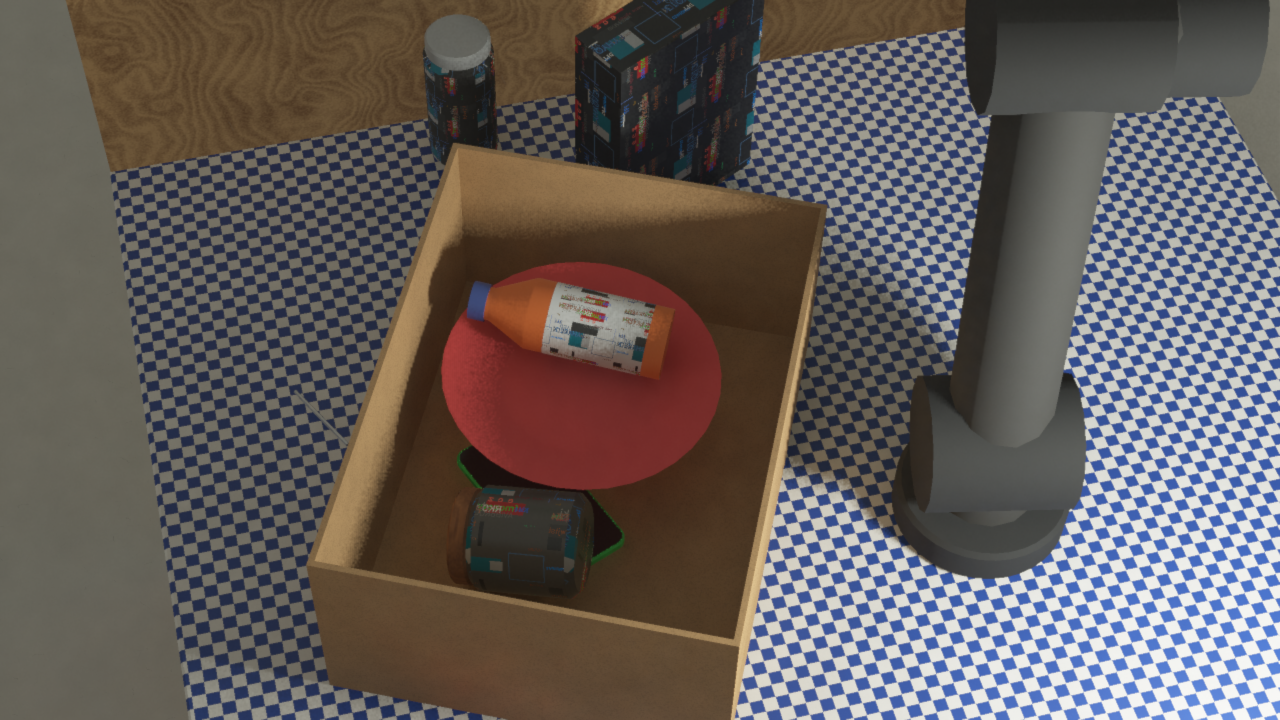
Question: For this image, is the plate at pixel (578, 400) less than 0.7 meters away from the camera? (yes/no)
Answer: No

Question: please estimate depth for the bottle at pixel (578, 324)
A rough figure will do. Tell me briefly.
Answer: Maybe 1.6 meters.

Question: Please estimate how far the bottle at pixel (578, 324) lies from pixel (778, 286). A rough figure will do. Tell me briefly.
Answer: About 0.2 meters.

Question: is pixel (704, 405) further away than 3.4 meters from cam
(yes/no)
Answer: No

